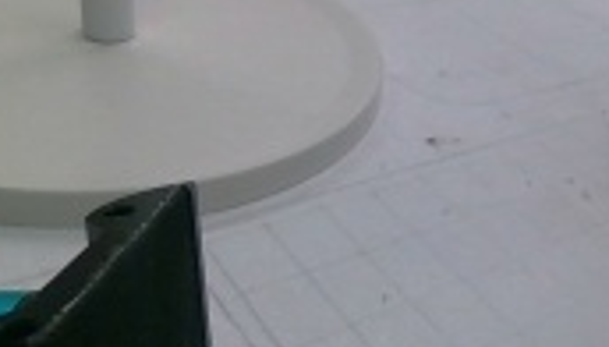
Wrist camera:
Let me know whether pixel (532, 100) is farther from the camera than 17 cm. yep
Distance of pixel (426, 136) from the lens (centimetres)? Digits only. 28.7
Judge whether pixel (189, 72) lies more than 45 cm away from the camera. nope
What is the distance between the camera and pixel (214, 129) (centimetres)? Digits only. 25.9
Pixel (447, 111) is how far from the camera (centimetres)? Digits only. 30.4
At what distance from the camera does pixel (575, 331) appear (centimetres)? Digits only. 20.6
